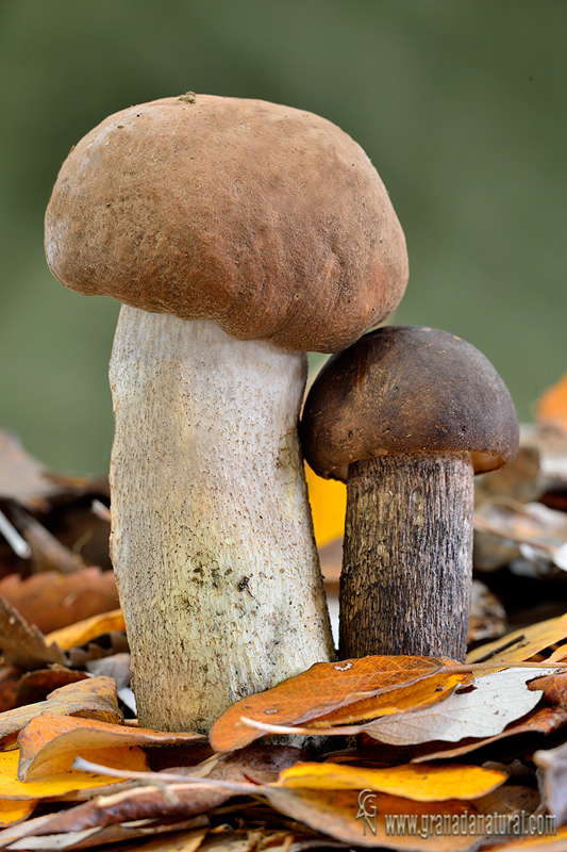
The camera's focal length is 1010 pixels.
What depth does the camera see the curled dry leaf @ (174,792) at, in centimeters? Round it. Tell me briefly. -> From where the picture was taken, the curled dry leaf @ (174,792) is about 18 centimeters away.
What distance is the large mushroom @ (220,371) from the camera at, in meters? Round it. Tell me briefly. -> Looking through the camera, the large mushroom @ (220,371) is about 0.24 meters away.
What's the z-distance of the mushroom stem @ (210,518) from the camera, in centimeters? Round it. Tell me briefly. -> The mushroom stem @ (210,518) sits 24 centimeters from the camera.
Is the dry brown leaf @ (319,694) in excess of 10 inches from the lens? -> No
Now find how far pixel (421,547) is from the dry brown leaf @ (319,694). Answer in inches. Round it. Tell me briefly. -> The real-world distance between the dry brown leaf @ (319,694) and pixel (421,547) is approximately 2 inches.
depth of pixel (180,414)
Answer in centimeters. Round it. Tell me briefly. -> Pixel (180,414) is at a depth of 24 centimeters.
